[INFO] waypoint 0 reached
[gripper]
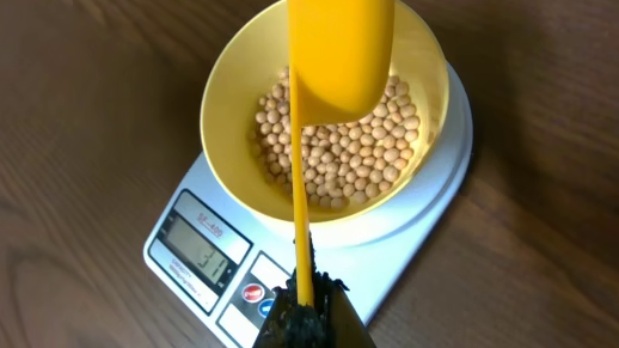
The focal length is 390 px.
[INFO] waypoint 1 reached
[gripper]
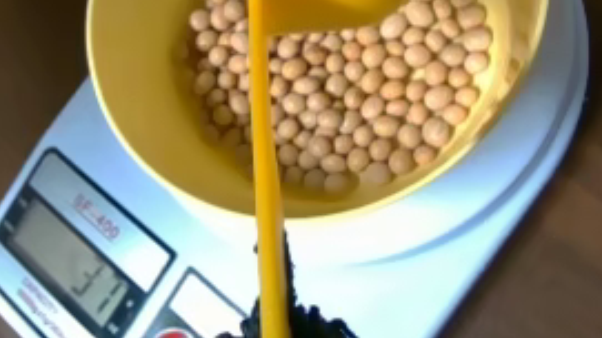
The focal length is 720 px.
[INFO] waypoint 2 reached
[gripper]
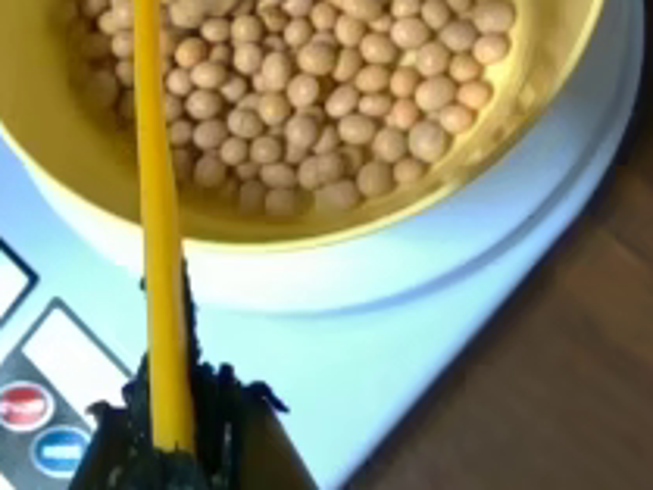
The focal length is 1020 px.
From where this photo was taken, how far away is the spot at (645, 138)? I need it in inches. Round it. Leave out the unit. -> 10
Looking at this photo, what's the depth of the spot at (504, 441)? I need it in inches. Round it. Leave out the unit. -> 9
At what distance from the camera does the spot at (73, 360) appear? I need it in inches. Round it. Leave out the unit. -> 9
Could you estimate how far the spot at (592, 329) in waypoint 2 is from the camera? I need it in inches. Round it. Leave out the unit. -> 9
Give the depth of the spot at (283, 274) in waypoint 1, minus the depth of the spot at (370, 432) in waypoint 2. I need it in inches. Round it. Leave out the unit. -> -5
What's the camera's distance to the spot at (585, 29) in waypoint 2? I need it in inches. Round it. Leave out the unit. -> 6
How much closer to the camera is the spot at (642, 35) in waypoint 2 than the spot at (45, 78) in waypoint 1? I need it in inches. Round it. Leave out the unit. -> 3
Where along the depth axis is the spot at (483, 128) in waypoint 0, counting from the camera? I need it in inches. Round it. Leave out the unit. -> 9
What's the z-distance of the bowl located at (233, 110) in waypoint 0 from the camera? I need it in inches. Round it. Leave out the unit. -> 8
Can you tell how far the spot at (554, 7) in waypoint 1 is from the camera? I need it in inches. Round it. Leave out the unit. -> 8
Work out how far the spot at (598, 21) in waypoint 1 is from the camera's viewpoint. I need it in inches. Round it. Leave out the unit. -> 9
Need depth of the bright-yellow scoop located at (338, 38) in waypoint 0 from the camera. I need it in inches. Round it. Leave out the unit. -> 5
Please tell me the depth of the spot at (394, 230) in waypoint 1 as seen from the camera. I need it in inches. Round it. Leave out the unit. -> 8
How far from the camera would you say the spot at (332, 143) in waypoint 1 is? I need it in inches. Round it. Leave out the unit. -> 8
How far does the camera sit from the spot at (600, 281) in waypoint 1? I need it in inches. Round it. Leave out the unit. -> 9
